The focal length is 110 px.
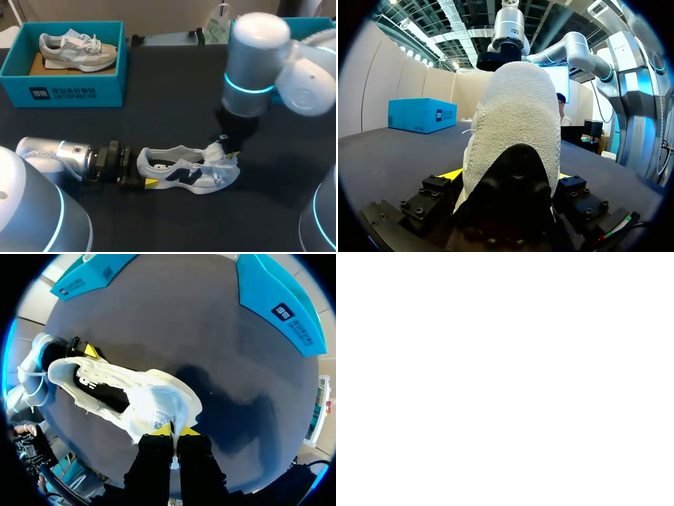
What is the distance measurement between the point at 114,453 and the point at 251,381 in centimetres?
39.2

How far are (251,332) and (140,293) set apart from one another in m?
0.293

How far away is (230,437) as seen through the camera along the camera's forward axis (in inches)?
8.41

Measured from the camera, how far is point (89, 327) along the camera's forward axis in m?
0.209

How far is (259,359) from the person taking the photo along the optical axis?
0.667ft

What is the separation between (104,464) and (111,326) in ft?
1.344

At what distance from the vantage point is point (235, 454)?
0.215 metres

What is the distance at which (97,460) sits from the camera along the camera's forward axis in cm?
23.0

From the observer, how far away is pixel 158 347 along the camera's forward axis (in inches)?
8.23

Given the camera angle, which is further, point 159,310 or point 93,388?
point 159,310

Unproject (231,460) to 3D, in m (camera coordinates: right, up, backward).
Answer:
(0.153, -0.210, -0.216)

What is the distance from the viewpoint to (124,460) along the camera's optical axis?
0.225 meters

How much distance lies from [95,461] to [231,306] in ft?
2.039

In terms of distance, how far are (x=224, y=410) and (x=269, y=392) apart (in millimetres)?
138

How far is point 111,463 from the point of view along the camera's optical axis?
22.8cm

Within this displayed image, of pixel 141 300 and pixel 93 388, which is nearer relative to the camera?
pixel 93 388

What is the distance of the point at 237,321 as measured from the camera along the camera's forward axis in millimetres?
200

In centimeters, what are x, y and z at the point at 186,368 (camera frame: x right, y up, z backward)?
(2.1, 2.8, -21.0)

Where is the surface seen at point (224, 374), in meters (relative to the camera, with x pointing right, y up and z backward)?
(0.100, 0.016, -0.208)

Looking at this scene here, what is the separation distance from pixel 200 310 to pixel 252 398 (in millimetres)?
231
